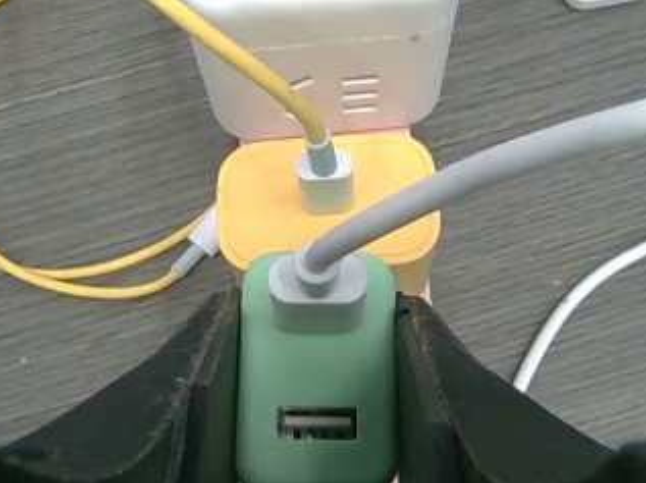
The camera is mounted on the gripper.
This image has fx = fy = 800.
| pixel (325, 398) observed depth | 0.13 m |
| pixel (577, 388) / pixel (284, 443) distance | 0.11 m |
| pixel (284, 443) observed depth | 0.13 m |
| pixel (135, 41) to pixel (325, 398) dist | 0.16 m |
| closer: pixel (200, 451) or pixel (577, 388) | pixel (200, 451) |
| pixel (530, 479) depth | 0.07 m |
